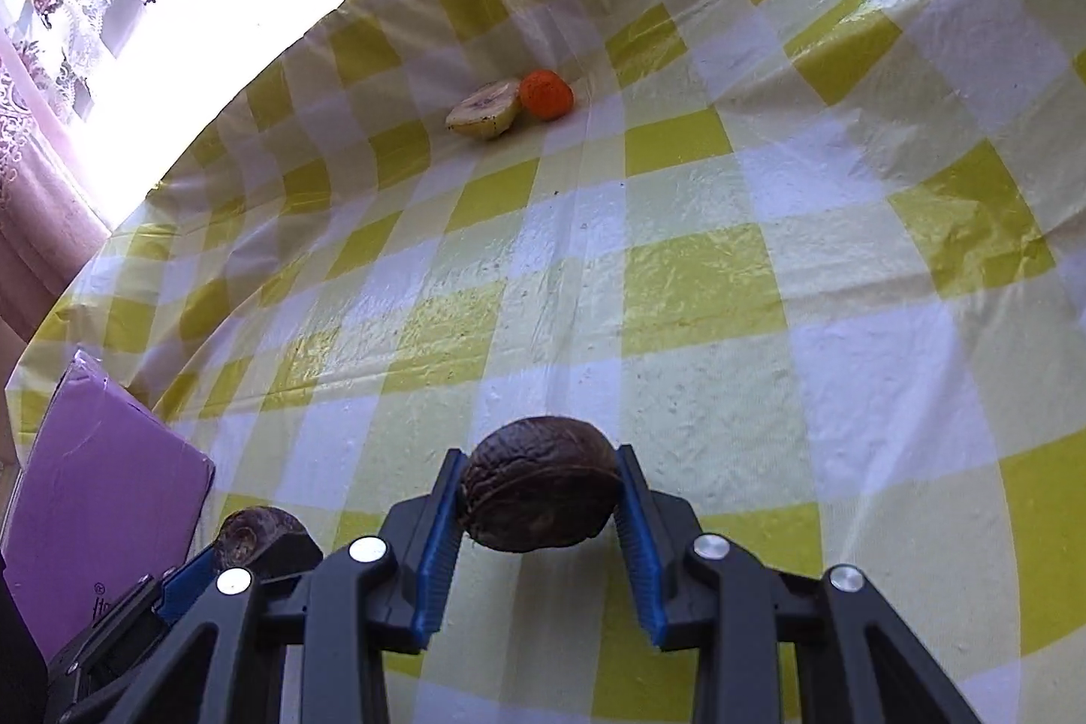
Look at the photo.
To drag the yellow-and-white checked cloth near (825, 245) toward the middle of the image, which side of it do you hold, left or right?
left
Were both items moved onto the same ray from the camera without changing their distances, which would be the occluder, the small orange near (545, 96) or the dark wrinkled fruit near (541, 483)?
the dark wrinkled fruit
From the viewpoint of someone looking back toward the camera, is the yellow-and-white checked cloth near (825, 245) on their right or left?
left
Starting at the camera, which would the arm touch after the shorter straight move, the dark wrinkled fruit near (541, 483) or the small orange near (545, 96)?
the dark wrinkled fruit
